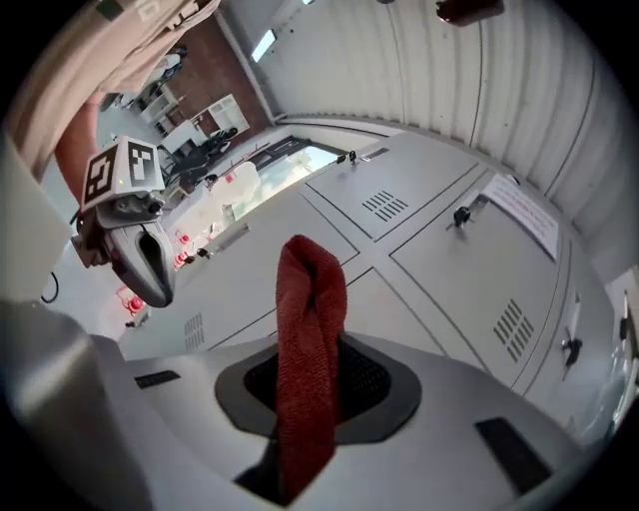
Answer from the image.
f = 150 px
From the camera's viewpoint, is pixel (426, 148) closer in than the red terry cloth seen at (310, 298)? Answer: No
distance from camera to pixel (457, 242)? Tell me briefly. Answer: 18.8 centimeters, roughly.
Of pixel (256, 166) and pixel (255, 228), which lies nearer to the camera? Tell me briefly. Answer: Should be pixel (255, 228).
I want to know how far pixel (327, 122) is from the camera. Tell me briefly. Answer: Depth: 191.3 centimeters.
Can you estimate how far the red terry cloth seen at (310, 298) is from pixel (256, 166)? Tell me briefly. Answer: The distance is about 315.0 centimeters.
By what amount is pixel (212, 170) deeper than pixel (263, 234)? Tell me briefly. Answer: 234.6 centimeters behind.
